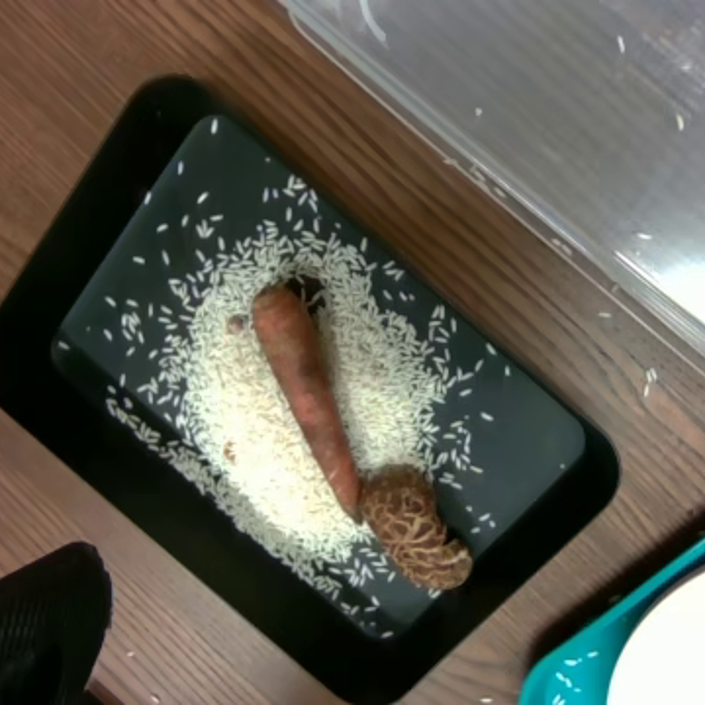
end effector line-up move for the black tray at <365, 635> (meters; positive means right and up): -0.03, -0.22
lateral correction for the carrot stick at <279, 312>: left
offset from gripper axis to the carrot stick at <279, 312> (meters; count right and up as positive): -0.06, -0.04
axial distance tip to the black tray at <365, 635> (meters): 0.17
